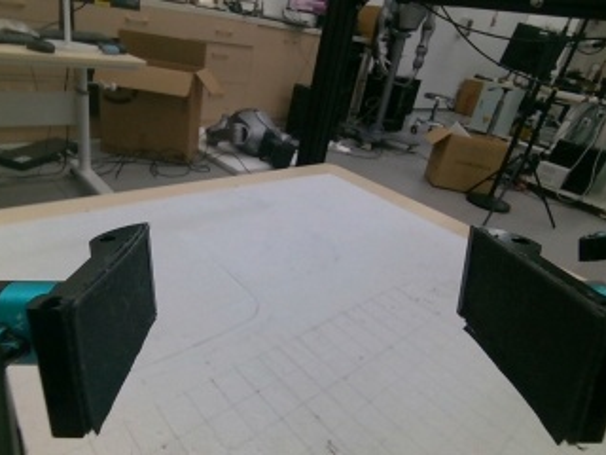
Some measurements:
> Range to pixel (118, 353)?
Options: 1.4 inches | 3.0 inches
3.0 inches
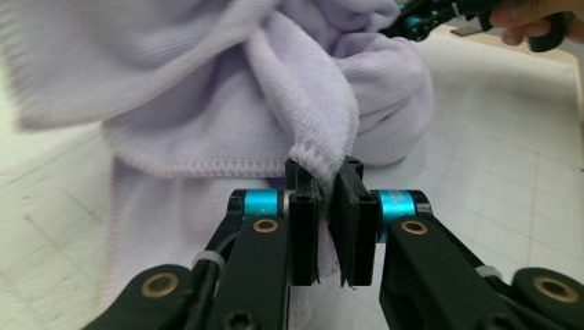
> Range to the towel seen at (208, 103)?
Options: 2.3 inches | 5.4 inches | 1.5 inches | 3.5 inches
5.4 inches
